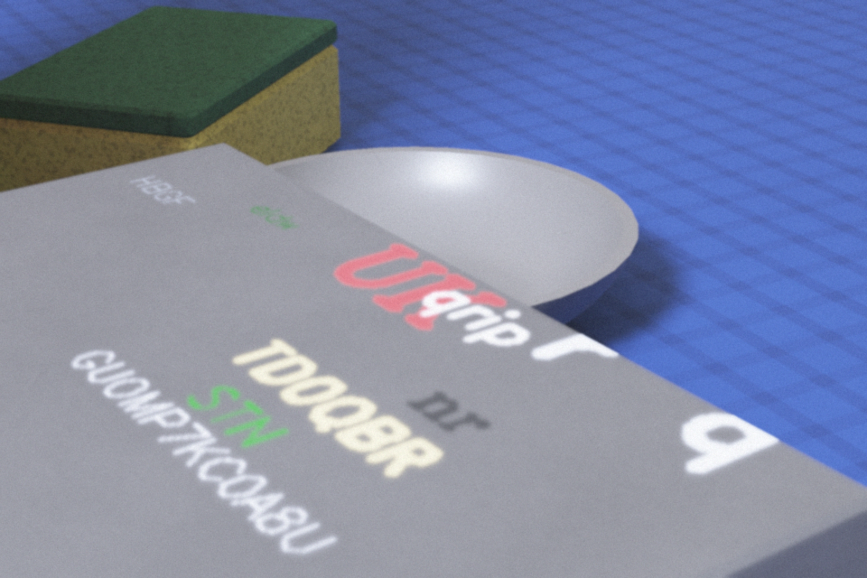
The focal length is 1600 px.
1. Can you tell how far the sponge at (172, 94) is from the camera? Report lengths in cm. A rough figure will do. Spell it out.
thirty-seven centimetres
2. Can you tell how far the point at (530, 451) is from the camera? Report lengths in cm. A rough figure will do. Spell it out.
sixteen centimetres
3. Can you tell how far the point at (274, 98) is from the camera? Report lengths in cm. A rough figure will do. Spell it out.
forty centimetres
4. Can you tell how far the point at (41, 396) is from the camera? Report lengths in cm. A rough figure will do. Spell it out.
seventeen centimetres
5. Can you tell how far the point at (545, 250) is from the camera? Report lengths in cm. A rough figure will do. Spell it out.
thirty-five centimetres
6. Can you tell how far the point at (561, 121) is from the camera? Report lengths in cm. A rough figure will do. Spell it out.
forty-six centimetres
